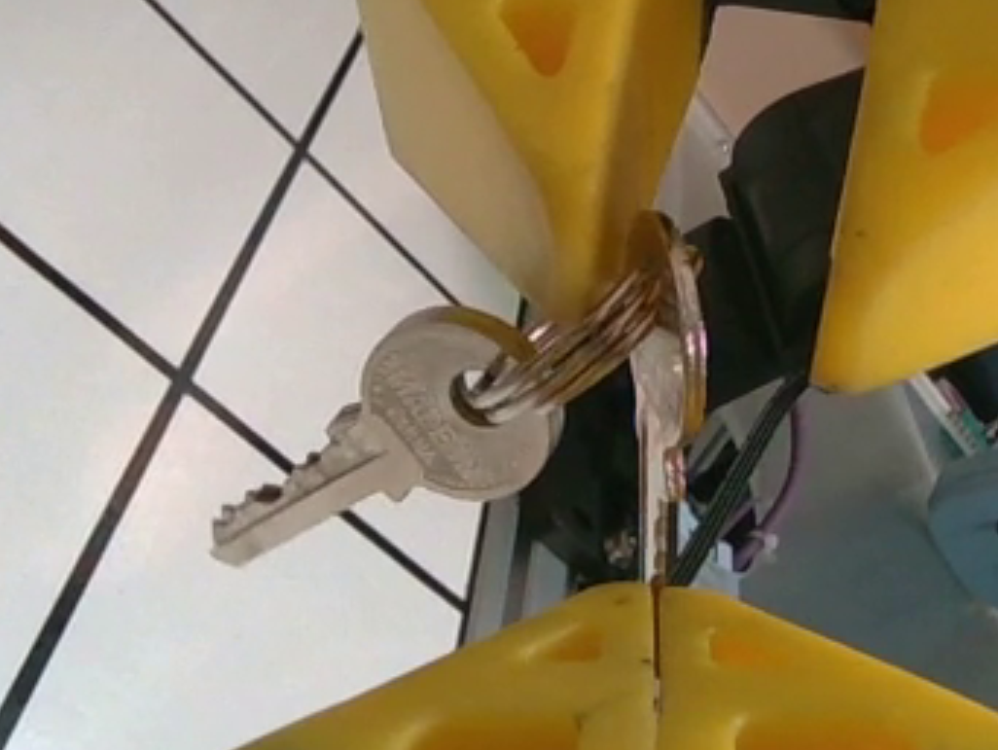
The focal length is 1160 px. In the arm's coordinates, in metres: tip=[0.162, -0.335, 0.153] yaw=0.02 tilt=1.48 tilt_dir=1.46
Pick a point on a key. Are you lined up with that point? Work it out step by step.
Key: pixel (407, 439)
Where the gripper would land if lowered straight down: below the image
Offset right in the image ≈ -0.025 m
Offset up in the image ≈ 0.006 m
Image right, in the arm's axes = (cos(yaw), sin(yaw)) = (cos(0.02), sin(0.02)) = (1.000, 0.020)
Image up, in the arm's axes = (-sin(yaw), cos(yaw)) = (-0.020, 1.000)
Move = offset right · image right + offset up · image up = -0.025 · (1.000, 0.020) + 0.006 · (-0.020, 1.000) = (-0.025, 0.005) m
Goal = tip + move = (0.162, -0.335) + (-0.025, 0.005) = (0.137, -0.330) m
Distance to move = √((-0.025)² + 0.005²) = 0.025 m
Lined up (within 0.02 m)? 0.025 ≥ 0.02, so no
